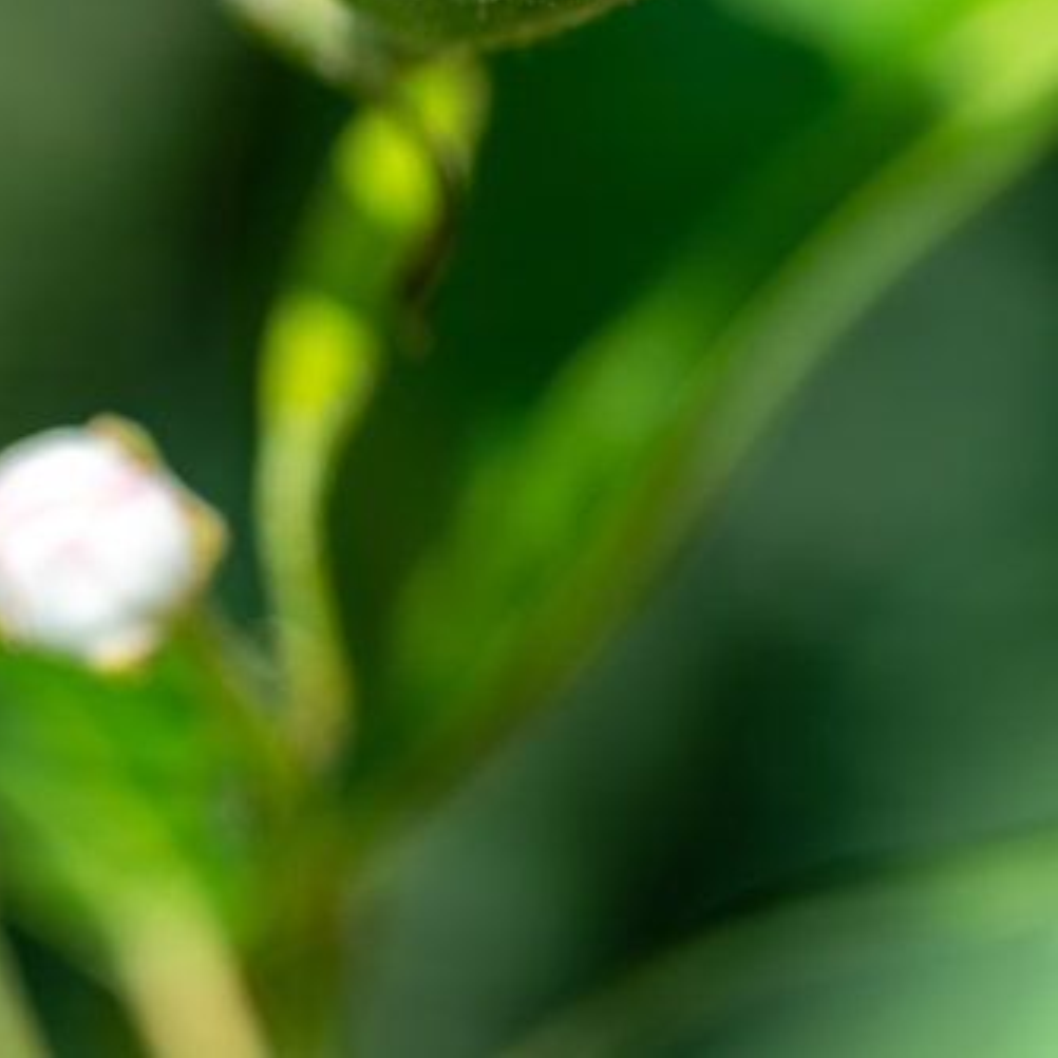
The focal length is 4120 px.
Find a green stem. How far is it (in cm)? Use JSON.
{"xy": [346, 362], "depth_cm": 15.7}
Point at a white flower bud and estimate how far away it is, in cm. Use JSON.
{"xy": [87, 543], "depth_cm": 15.1}
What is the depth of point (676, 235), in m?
0.170
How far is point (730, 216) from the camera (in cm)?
16.9
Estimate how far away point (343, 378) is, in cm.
15.6
